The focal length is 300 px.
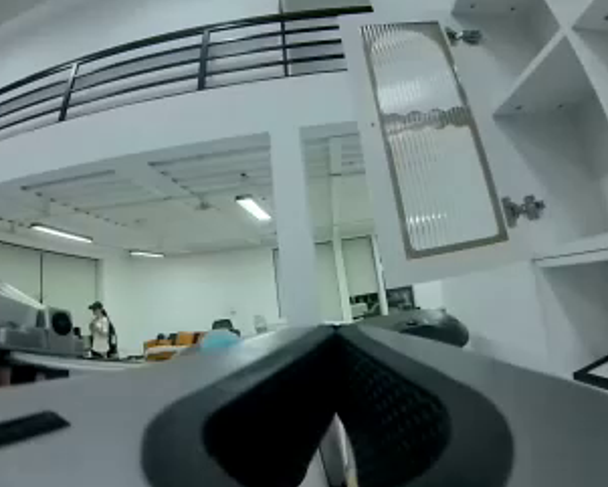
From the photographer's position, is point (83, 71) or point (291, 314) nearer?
point (291, 314)

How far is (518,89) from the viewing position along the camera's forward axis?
445 millimetres

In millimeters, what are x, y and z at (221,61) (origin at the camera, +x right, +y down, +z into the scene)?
(-811, -1637, 2473)

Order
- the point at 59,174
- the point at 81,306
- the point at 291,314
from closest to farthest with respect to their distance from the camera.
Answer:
the point at 291,314
the point at 59,174
the point at 81,306

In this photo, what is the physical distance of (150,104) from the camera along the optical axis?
7.324 ft

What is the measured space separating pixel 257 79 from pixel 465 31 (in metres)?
2.150

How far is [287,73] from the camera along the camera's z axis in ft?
7.878

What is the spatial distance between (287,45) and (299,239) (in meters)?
1.809

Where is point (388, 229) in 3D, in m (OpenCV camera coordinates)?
(0.156, -0.024, 0.551)

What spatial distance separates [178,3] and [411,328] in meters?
4.141

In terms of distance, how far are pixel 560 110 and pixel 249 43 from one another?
2.749 metres

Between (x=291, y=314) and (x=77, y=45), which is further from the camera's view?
(x=77, y=45)

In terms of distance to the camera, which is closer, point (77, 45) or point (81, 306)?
point (77, 45)

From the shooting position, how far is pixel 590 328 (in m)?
0.466

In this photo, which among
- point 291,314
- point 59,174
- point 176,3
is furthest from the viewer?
point 176,3

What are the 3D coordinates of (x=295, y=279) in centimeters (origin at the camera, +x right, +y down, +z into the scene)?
(-5.2, 22.8, 194.0)

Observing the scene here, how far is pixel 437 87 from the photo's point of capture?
566 mm

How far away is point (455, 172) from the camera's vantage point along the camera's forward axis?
545 millimetres

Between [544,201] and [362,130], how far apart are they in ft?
1.360

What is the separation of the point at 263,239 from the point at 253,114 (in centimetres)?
353.0

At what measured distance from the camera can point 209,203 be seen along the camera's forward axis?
4025 millimetres

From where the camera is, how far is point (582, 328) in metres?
0.469

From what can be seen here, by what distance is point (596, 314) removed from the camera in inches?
18.42
